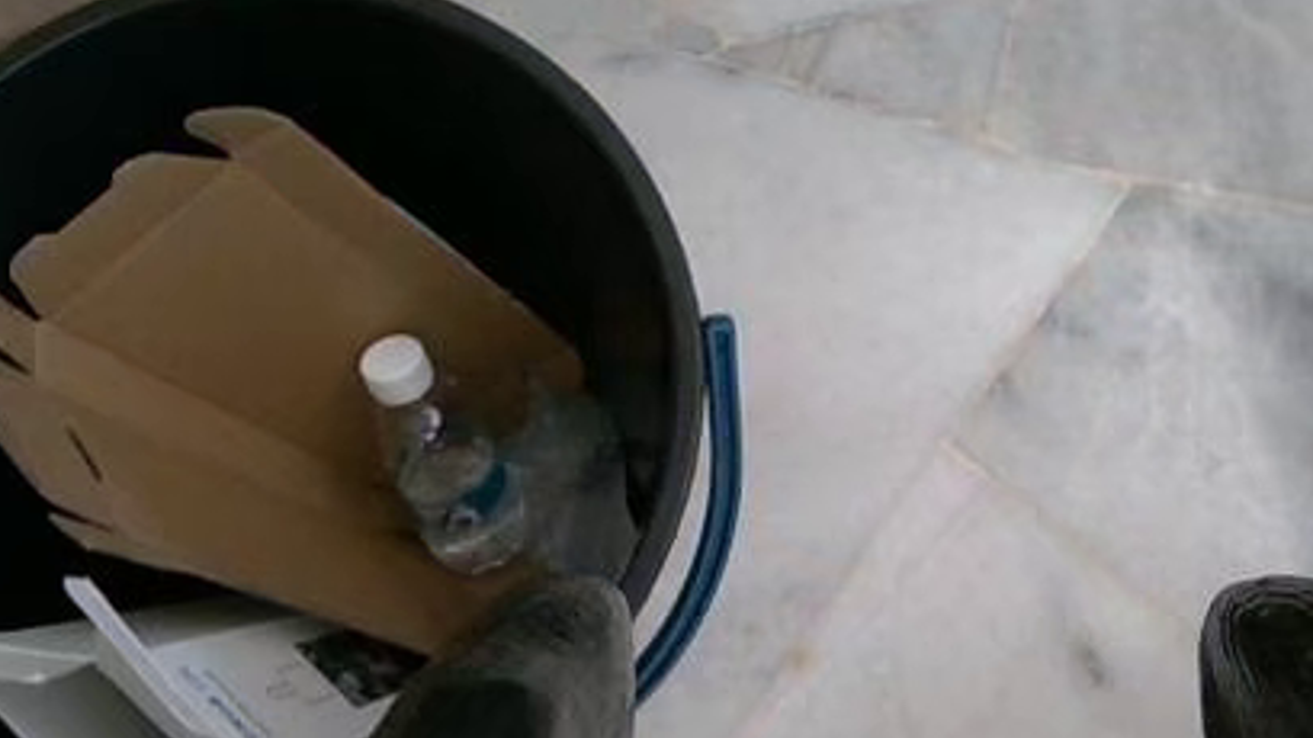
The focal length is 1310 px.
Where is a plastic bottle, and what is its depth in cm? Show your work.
Position in the image: (447, 466)
Edge pixels: (383, 342), (499, 563)
Apparent span = sqrt((499 - 383)**2 + (563 - 342)**2) = 250 px
Physical span ~ 11.3 cm
Distance = focal length * physical span / apparent span = 1310 * 11.3 / 250 = 59.2 cm
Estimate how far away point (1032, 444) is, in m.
0.739
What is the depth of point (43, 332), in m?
0.480
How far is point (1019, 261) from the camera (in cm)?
75.2
